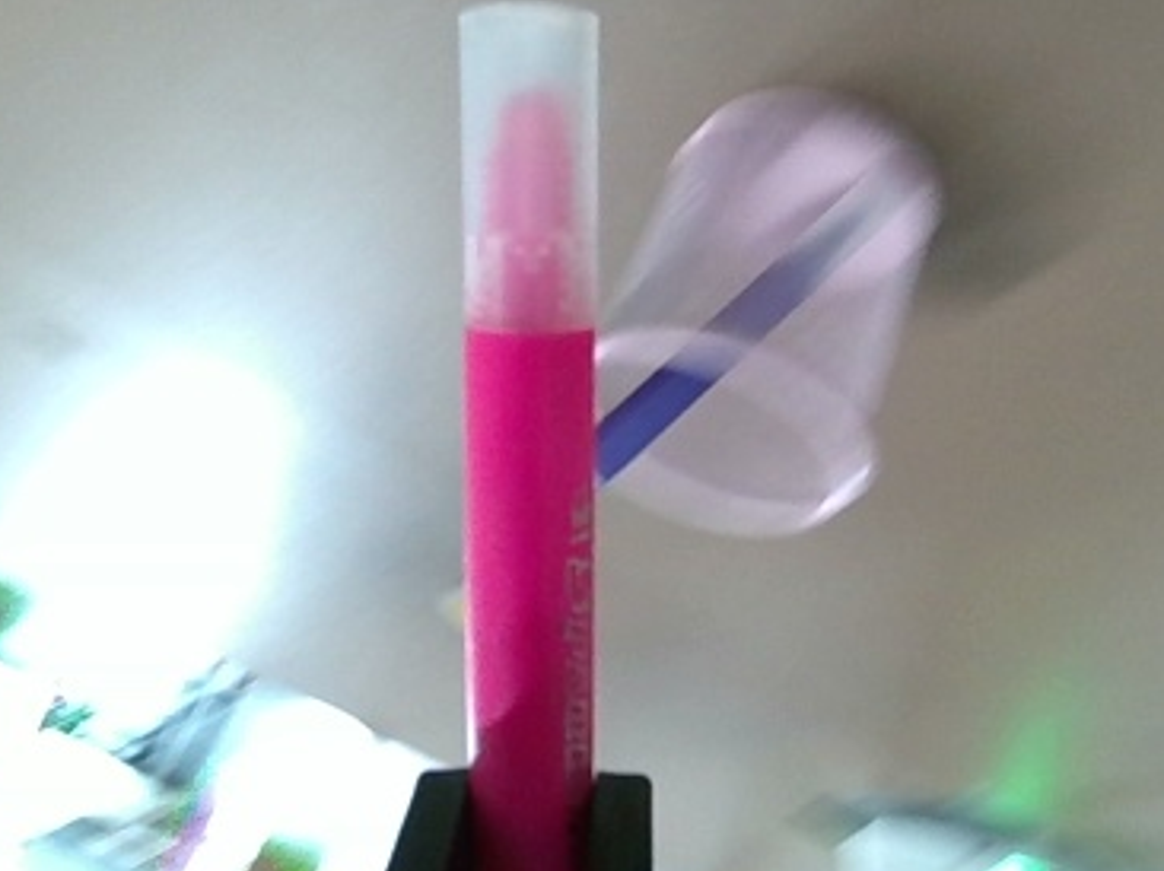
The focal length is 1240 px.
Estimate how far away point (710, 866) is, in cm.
129.9
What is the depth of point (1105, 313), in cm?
38.6
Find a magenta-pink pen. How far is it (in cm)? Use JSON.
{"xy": [526, 55], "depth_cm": 12.9}
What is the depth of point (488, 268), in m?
0.133
